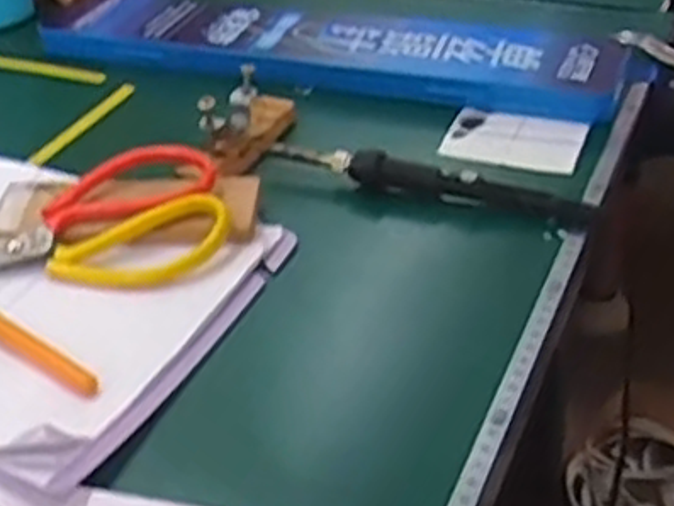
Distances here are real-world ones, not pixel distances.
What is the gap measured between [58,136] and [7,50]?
3.83 inches

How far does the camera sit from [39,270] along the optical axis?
22.75 inches

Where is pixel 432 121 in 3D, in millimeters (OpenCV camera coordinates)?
(66, -93, 732)

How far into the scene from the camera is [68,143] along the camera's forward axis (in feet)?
2.633

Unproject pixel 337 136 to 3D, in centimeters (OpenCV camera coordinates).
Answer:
(-0.1, -8.3, 73.5)

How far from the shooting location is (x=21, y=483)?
1.455ft

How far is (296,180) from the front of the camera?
0.658m

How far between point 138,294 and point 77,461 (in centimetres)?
13.1

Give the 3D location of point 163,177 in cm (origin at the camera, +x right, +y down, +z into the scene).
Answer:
(-10.8, -4.7, 64.3)

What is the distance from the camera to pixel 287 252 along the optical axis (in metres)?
0.587

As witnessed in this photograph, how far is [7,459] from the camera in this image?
17.66 inches

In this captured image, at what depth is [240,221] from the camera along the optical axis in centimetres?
59.7

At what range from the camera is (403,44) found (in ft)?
2.524

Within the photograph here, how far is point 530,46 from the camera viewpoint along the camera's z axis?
740 mm

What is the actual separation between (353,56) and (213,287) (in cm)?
26.2
